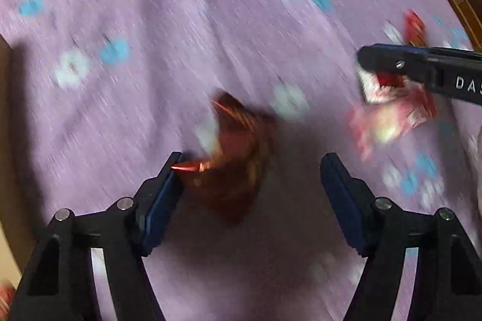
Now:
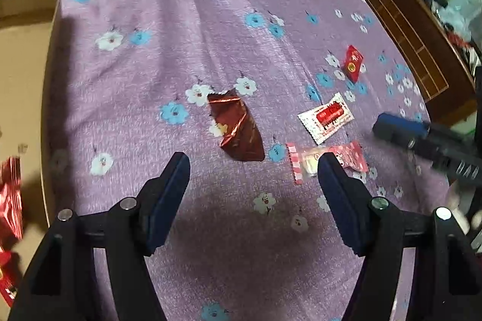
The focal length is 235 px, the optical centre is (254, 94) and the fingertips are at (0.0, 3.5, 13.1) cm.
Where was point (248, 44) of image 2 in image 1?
[286, 29]
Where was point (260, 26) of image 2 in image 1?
out of view
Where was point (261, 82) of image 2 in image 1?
[312, 90]
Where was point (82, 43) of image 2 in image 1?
[38, 82]
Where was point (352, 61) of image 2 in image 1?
[415, 33]
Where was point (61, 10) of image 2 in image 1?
[4, 39]
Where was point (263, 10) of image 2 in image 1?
out of view
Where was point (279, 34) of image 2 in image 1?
[326, 5]
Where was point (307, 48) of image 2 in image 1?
[362, 22]
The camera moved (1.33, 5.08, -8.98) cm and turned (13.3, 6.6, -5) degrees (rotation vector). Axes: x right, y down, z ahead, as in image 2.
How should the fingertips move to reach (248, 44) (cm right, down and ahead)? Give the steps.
Same point in image 1: (286, 29)
Lens distortion: small
Corrected for the turn = (286, 29) rotated by (-13.3, -6.6, 5) degrees = (261, 87)
Parallax in y = 87 - 44 = 43 px
Pixels from centre = 87 - 94 = -7 px
Depth = (focal length * move down - pixels from centre * move ahead) / parallax = (235 * 5.08 - (-7) * (-8.98)) / 43 = (1193.8 - 62.86) / 43 = 1130.94 / 43 = 26.3 cm
Right of the camera = (x - centre x) * depth / focal length = (248 - 254) * 26.3 / 235 = -0.7 cm
Down from the camera = (y - centre y) * depth / focal length = (44 - 94) * 26.3 / 235 = -5.6 cm
From the fingertips = (right, down, depth) - fingertips = (-0.7, -5.6, 26.3) - (0.0, 3.5, 13.1) = (-0.7, -9.1, 13.2) cm
Between the fingers? no
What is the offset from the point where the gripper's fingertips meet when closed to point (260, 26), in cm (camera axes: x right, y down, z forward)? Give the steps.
Same point in image 1: out of view, so can't triangulate
Depth by eye: about 28.4 cm
Right of the camera: about 0.7 cm
Down from the camera: about -8.5 cm
From the fingertips = (right, down, depth) - fingertips = (0.7, -8.5, 28.4) - (0.0, 3.5, 13.1) = (0.7, -12.0, 15.3) cm
Between the fingers? no
